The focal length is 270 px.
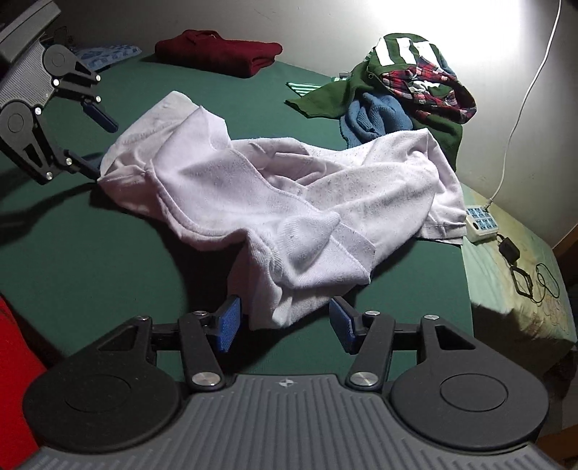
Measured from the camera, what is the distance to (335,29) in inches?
22.14

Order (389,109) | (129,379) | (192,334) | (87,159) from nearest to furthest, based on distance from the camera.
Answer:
(129,379) < (192,334) < (87,159) < (389,109)

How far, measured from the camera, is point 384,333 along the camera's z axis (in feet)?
0.256

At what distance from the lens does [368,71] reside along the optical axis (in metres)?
0.451

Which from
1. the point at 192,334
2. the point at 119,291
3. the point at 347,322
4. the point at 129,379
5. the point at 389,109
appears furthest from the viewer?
the point at 389,109

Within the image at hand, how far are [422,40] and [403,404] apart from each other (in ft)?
2.418

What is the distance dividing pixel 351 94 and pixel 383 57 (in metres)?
0.138

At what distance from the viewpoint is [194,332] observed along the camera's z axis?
7.9 cm

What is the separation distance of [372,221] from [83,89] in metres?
0.321

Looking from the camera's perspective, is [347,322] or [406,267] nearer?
[347,322]

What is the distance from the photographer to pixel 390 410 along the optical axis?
0.044m

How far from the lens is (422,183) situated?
0.282m

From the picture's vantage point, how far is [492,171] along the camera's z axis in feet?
2.286

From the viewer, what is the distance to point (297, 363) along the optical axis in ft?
0.624

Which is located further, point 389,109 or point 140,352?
point 389,109

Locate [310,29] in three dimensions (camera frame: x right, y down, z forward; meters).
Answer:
(0.065, -0.560, 0.577)

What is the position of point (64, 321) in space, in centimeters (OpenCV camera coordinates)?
(-17.6, 7.0, 15.0)

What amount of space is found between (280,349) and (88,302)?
6.32 inches

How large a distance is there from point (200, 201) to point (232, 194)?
2.8 centimetres

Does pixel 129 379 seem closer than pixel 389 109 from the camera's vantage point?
Yes

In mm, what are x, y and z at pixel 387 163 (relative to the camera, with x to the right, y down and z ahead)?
(112, -78, 279)

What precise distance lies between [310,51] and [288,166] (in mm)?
581

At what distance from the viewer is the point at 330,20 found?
0.546 metres
